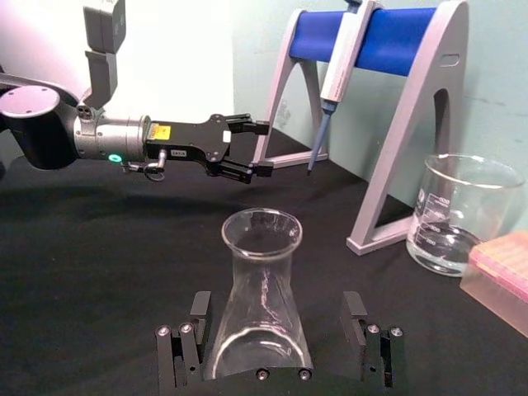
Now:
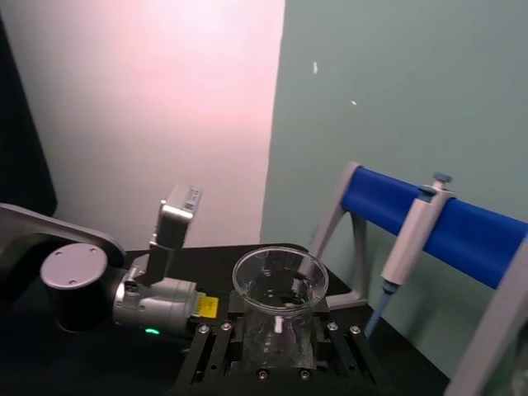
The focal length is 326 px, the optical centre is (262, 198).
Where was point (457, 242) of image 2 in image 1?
[382, 47]
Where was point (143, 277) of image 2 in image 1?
[91, 99]
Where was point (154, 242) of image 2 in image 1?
[89, 49]
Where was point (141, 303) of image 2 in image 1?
[98, 130]
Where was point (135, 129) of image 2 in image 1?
hidden
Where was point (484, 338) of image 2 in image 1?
[400, 118]
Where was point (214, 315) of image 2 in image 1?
[167, 137]
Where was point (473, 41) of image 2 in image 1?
out of view
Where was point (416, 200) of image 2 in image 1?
[344, 14]
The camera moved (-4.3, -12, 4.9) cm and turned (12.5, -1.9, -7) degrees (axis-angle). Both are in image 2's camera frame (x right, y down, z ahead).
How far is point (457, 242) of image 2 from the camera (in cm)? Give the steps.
In image 1: (382, 47)
Lens distortion: small
Corrected for the turn = (382, 47) rotated by (-12.5, 1.9, 7) degrees = (398, 140)
Parallax in y = 140 - 242 = -102 px
Pixels from centre = 140 - 198 = -58 px
Depth = (focal length * move down - pixels from centre * move ahead) / parallax = (326 * (-12) - (-58) * 4.9) / (-102) = (-3912 - (-284.2)) / (-102) = -3627.8 / (-102) = 35.6 cm
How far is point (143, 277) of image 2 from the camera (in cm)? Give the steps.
In image 1: (91, 99)
Lens distortion: small
Corrected for the turn = (91, 99) rotated by (-12.5, 1.9, 7) degrees = (120, 156)
Parallax in y = 156 - 277 = -121 px
Pixels from centre = 156 - 198 = -42 px
Depth = (focal length * move down - pixels from centre * move ahead) / parallax = (326 * (-12) - (-42) * 4.9) / (-121) = (-3912 - (-205.8)) / (-121) = -3706.2 / (-121) = 30.6 cm
